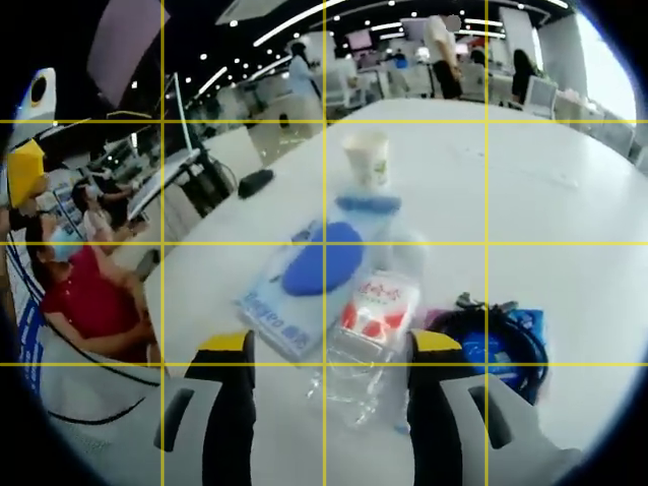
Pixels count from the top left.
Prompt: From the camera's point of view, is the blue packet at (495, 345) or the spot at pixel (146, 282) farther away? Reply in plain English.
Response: That's the spot at pixel (146, 282).

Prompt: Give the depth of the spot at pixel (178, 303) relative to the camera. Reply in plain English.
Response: 28.4 centimetres from the camera.

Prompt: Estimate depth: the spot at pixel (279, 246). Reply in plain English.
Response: That's 29.9 centimetres.

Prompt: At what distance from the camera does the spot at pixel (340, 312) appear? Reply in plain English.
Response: Maybe 19.7 centimetres.

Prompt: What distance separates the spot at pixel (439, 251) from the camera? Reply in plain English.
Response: 21.2 centimetres from the camera.

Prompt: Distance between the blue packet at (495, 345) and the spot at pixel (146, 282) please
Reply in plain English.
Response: ~59.5 centimetres

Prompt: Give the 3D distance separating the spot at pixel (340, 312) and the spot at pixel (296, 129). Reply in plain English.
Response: It's about 431.6 centimetres.

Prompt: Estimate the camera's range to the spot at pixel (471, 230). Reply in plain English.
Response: The spot at pixel (471, 230) sits about 21.2 centimetres away.

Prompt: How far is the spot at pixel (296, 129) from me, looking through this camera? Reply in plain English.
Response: I'd say 380.9 centimetres.

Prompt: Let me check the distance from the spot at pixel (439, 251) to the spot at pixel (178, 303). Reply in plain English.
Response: My estimate is 38.1 centimetres.

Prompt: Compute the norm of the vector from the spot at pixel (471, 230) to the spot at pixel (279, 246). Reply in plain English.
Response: It's about 25.3 centimetres.

